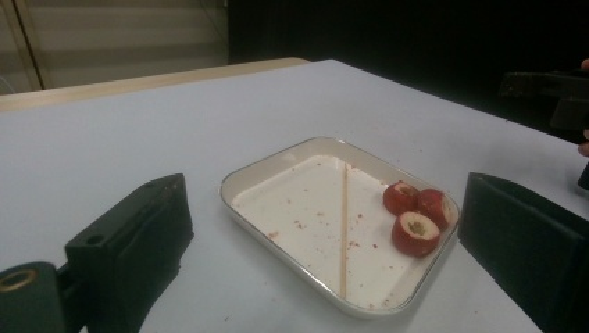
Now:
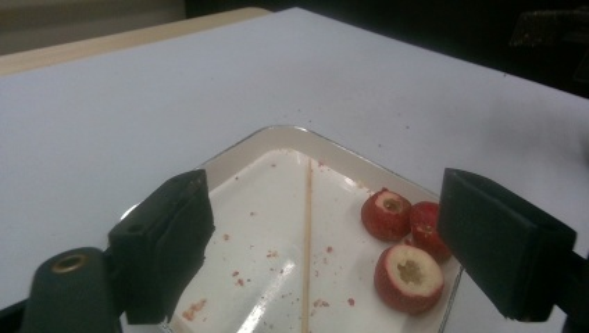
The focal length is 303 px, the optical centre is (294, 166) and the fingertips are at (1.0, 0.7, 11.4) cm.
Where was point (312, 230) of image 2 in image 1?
[348, 204]
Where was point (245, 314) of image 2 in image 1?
[304, 243]
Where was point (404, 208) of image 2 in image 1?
[414, 193]
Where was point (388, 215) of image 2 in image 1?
[402, 195]
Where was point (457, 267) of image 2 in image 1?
[451, 230]
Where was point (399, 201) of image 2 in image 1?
[410, 189]
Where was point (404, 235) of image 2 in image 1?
[414, 209]
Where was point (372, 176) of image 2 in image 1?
[392, 175]
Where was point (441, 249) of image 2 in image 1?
[440, 218]
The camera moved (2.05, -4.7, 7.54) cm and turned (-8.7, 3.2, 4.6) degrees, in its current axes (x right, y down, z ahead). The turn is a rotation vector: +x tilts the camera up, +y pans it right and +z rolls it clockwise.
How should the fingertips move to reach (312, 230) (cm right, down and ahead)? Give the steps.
Match in image 1: (348, 204)
Lens distortion: small
Without the rotation = (348, 204) rotated by (8.7, -3.2, -4.6) degrees = (331, 154)
Shift in y = 154 - 230 = -76 px
Pixels from centre = 154 - 166 = -12 px
Depth = (focal length · move down - pixels from centre · move ahead) / shift = (303 · (-4.7) - (-12) · 7.54) / (-76) = (-1424.1 - (-90.48)) / (-76) = -1333.62 / (-76) = 17.5 cm
Right of the camera = (x - centre x) · depth / focal length = (312 - 294) · 17.5 / 303 = 1.0 cm
Down from the camera = (y - centre y) · depth / focal length = (230 - 166) · 17.5 / 303 = 3.7 cm
From the fingertips = (right, down, depth) - fingertips = (1.0, 3.7, 17.5) - (1.0, 0.7, 11.4) = (0.0, 3.0, 6.1) cm
Would closing now pinch that exact spot? no
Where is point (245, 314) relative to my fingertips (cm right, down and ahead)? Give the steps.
Match in image 1: (304, 243)
Lens distortion: small
Without the rotation = (304, 243) rotated by (8.7, -3.2, -4.6) degrees = (291, 195)
Shift in y = 195 - 314 = -119 px
Pixels from centre = 195 - 166 = 29 px
Depth = (focal length · move down - pixels from centre · move ahead) / shift = (303 · (-4.7) - 29 · 7.54) / (-119) = (-1424.1 - 218.66) / (-119) = -1642.76 / (-119) = 13.8 cm
Right of the camera = (x - centre x) · depth / focal length = (245 - 294) · 13.8 / 303 = -2.2 cm
Down from the camera = (y - centre y) · depth / focal length = (314 - 166) · 13.8 / 303 = 6.7 cm
From the fingertips = (right, down, depth) - fingertips = (-2.2, 6.7, 13.8) - (1.0, 0.7, 11.4) = (-3.2, 6.0, 2.4) cm
Would closing now pinch that exact spot? no
